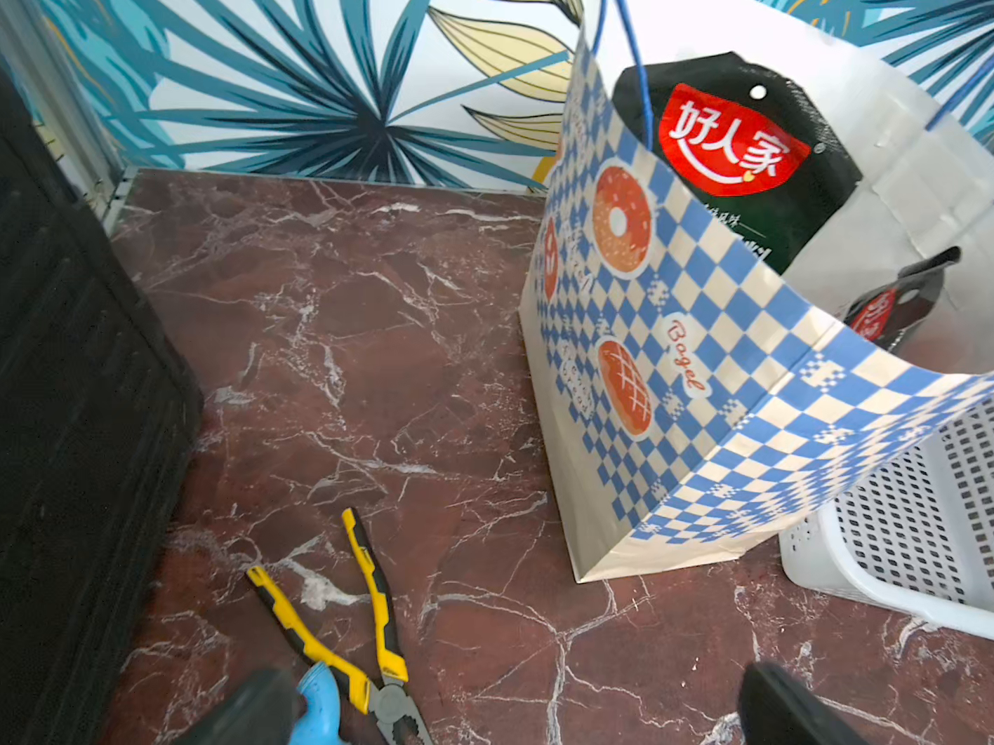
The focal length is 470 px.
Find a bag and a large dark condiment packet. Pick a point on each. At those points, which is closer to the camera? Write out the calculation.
Bag: at (719, 405), depth ~ 19.9 cm
Large dark condiment packet: at (743, 135), depth ~ 33.6 cm
Comparison: 19.9 < 33.6
Answer: bag
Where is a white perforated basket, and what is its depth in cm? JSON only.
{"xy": [986, 539], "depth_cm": 43.9}
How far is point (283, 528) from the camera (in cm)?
36.2
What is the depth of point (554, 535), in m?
0.397
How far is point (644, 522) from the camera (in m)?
0.274
